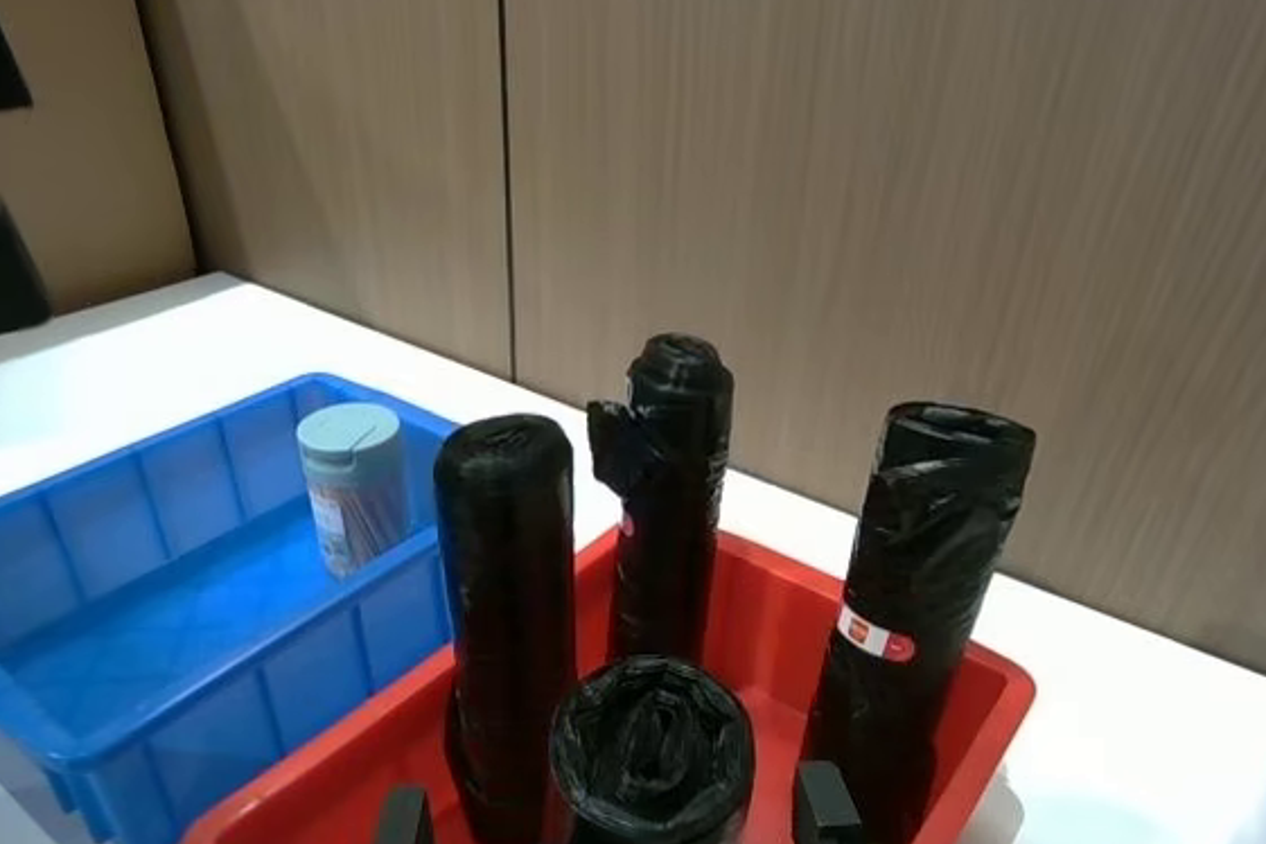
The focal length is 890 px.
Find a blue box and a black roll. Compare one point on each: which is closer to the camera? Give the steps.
Blue box: at (136, 612), depth ≈ 43.1 cm
Black roll: at (653, 752), depth ≈ 17.0 cm
Depths: 17.0 < 43.1
Closer to the camera: black roll
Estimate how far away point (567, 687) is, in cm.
29.9
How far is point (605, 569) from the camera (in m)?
0.38
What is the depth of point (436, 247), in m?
0.65
